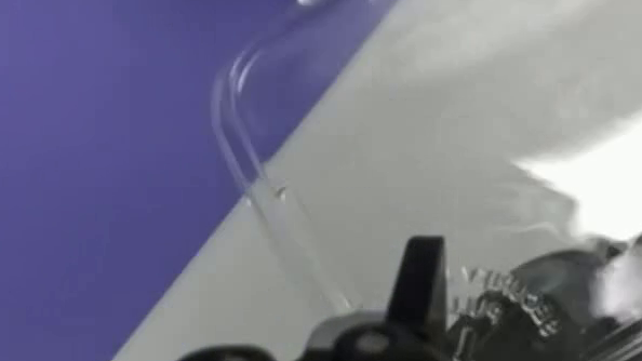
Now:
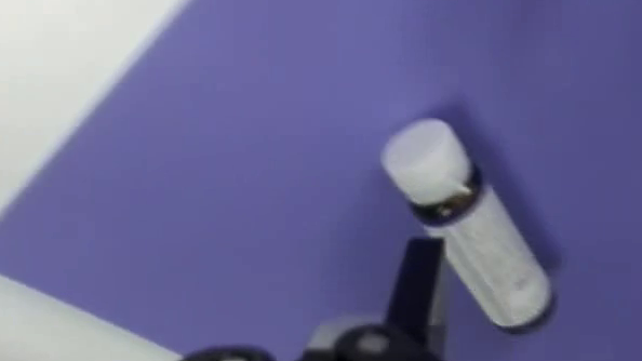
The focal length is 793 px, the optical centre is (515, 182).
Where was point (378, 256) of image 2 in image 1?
out of view
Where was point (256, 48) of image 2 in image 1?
out of view
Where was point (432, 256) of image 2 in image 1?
on the gripper
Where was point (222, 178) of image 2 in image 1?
out of view
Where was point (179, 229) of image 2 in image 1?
out of view
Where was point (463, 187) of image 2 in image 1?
out of view
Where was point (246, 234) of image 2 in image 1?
out of view
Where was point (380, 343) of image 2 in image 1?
on the gripper
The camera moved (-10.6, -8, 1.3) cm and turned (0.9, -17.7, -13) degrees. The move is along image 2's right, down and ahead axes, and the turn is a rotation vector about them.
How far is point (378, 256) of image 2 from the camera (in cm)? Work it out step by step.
Match in image 1: out of view, so can't triangulate
Depth by eye ≈ 26.2 cm
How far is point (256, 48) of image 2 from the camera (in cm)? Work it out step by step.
Match in image 1: out of view, so can't triangulate
Depth by eye ≈ 21.3 cm
